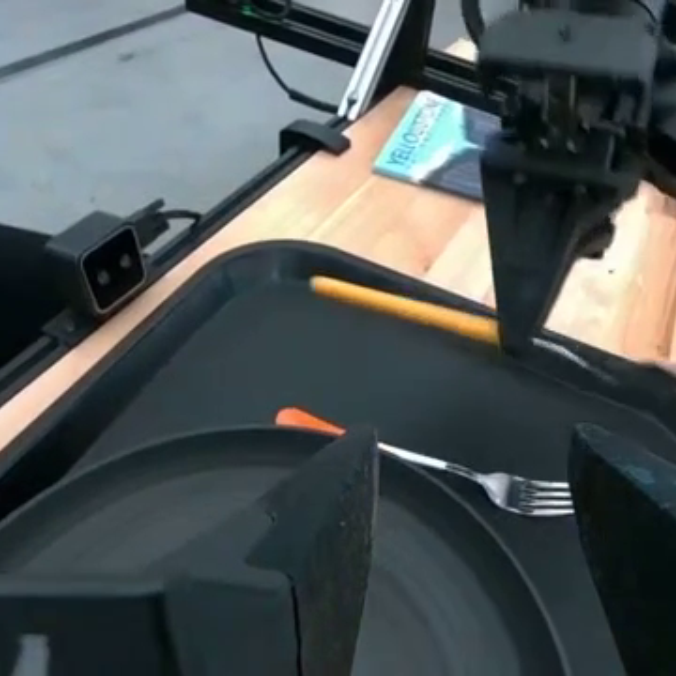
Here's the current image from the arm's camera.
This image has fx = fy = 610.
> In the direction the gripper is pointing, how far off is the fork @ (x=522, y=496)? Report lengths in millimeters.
Approx. 183 mm.
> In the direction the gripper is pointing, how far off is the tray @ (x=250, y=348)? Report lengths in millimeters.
Approx. 248 mm.
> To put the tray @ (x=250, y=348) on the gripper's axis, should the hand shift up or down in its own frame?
In the gripper's own frame, the vertical direction toward the tray @ (x=250, y=348) is down.
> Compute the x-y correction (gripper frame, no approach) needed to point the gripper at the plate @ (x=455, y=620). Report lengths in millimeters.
To center the plate @ (x=455, y=620) on the tool axis, the gripper moves 3 mm to the right and 149 mm down.
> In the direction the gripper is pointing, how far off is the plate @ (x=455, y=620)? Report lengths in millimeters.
Approx. 108 mm.
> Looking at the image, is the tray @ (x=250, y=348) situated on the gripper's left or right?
Confirmed: left.
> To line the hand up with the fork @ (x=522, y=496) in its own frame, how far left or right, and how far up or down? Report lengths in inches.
To line the gripper up with the fork @ (x=522, y=496) in its own frame, it should move 1.7 in to the right and 5.4 in down.
